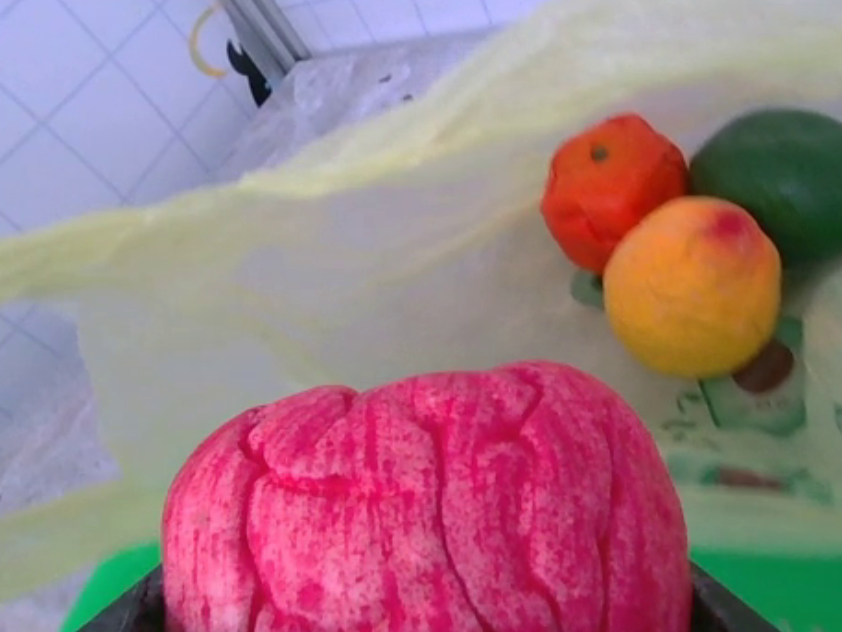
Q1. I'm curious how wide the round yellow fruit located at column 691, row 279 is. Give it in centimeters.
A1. 6.5 cm.

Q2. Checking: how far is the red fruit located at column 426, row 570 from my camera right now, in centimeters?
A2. 6.5 cm.

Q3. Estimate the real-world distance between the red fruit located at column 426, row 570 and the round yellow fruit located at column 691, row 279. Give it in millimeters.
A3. 231 mm.

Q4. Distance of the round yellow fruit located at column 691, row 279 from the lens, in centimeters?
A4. 26.7 cm.

